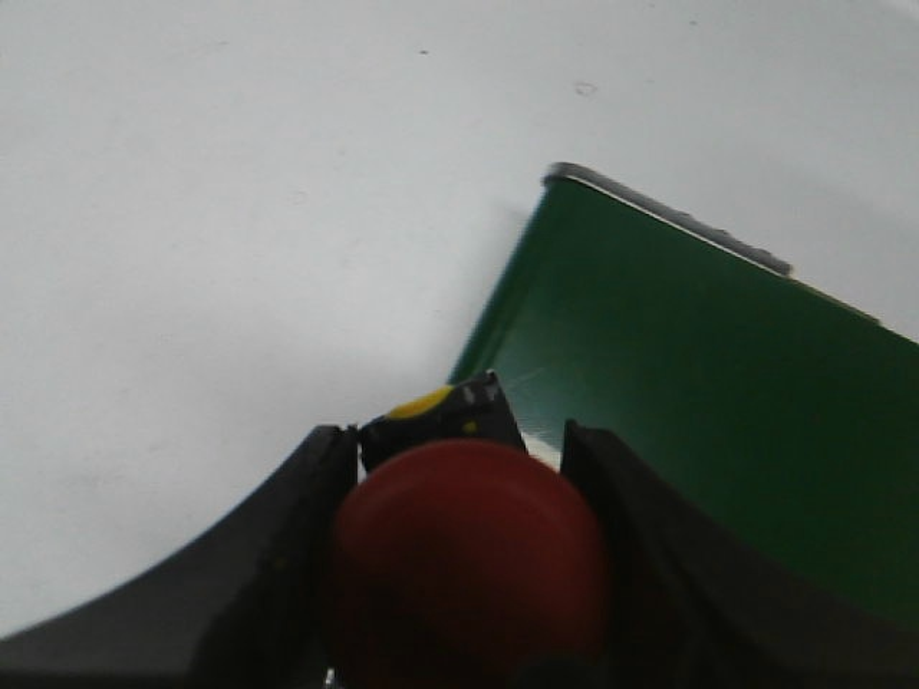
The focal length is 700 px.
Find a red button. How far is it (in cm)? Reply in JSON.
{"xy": [467, 560], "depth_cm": 9.2}
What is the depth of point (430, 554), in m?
0.093
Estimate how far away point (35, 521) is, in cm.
26.2
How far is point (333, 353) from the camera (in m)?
0.278
